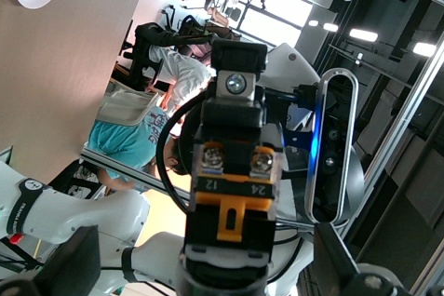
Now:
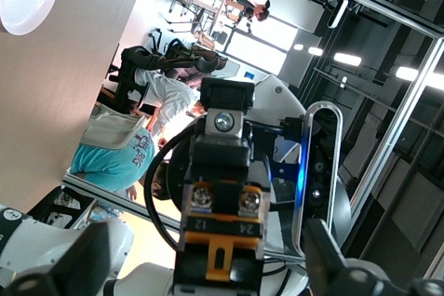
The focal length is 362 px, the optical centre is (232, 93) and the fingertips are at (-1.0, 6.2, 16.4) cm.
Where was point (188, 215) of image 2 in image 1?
[198, 175]
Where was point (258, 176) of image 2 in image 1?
[270, 137]
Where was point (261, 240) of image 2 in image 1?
[273, 201]
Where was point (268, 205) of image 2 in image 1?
[281, 168]
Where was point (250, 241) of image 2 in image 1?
[262, 202]
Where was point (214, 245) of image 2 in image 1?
[225, 206]
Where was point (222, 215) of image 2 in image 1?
[233, 176]
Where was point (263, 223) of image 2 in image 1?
[276, 185]
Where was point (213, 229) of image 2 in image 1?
[224, 190]
